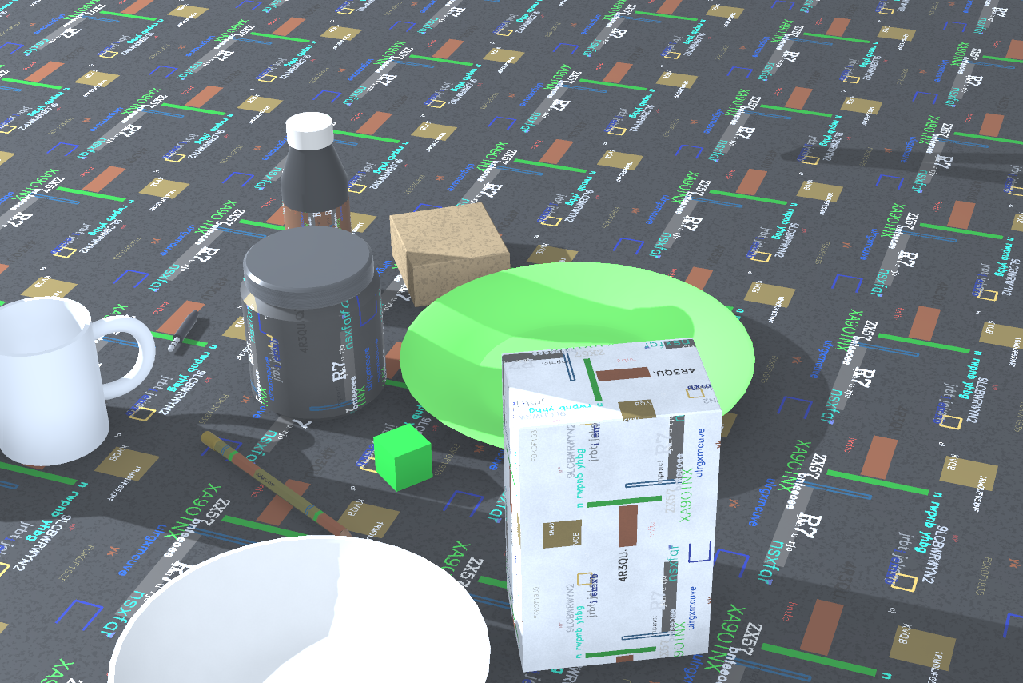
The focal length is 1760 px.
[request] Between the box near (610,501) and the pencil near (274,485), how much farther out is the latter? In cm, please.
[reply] 17.8
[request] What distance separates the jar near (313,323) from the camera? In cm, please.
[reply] 104.6
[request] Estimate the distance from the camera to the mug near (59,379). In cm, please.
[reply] 103.0
